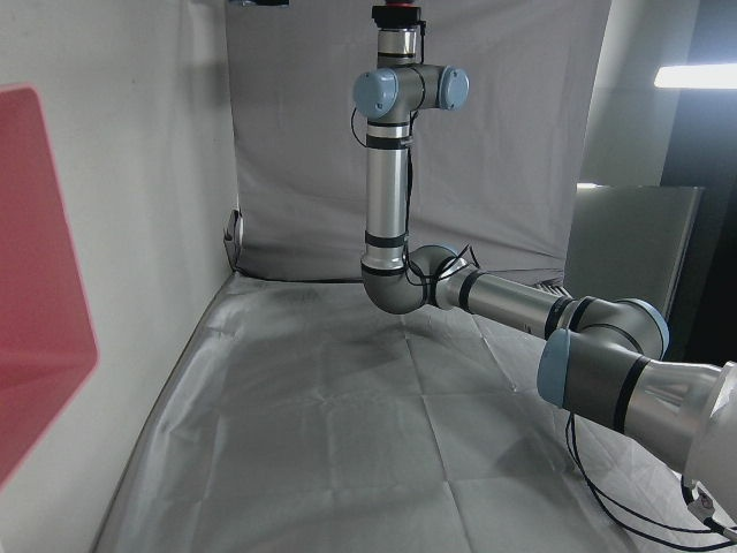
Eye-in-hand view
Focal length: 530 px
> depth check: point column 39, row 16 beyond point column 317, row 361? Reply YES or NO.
NO
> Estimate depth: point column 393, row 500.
approximately 76.4 cm
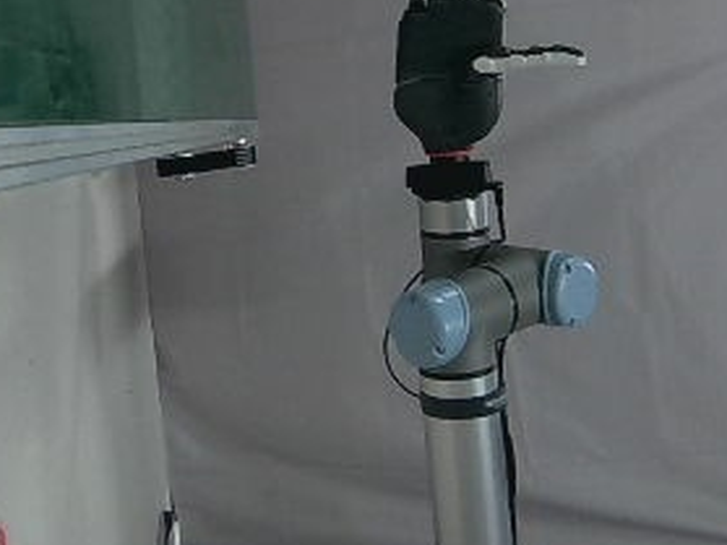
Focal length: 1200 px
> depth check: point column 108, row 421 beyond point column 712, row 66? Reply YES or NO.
NO
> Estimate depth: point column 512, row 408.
approximately 167.9 cm
